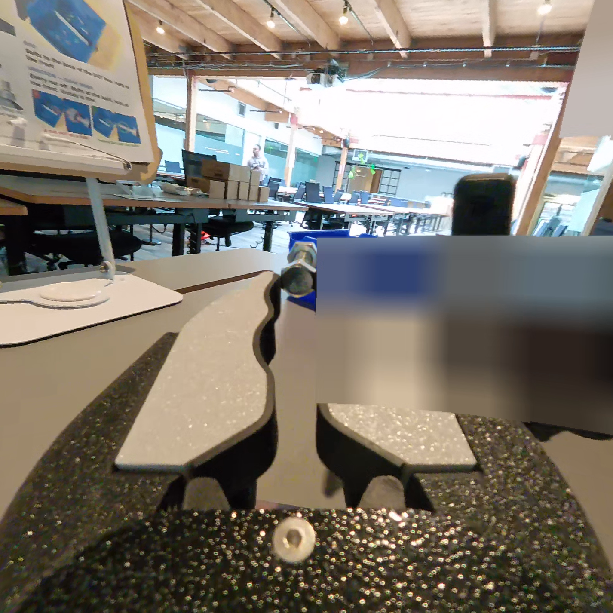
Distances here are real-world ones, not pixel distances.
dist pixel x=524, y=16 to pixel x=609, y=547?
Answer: 636.9 cm
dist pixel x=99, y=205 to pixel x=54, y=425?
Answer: 33.8 cm
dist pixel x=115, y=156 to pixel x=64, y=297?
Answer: 19.9 cm
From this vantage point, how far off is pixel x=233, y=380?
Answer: 8.1 cm
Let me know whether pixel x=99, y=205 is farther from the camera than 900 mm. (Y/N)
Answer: N
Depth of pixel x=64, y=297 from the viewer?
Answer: 38.9 cm
